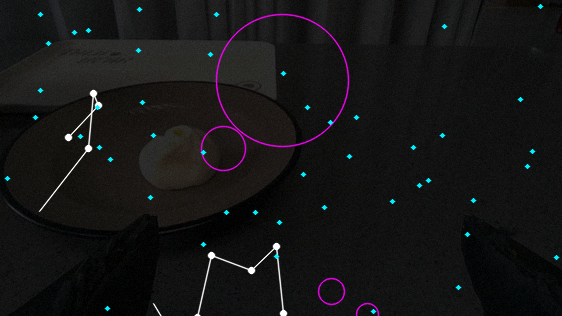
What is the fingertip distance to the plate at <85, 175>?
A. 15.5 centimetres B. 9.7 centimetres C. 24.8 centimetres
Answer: C.
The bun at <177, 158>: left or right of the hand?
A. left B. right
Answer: A.
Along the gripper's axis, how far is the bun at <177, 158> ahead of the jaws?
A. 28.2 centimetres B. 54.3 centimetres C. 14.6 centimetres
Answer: C.
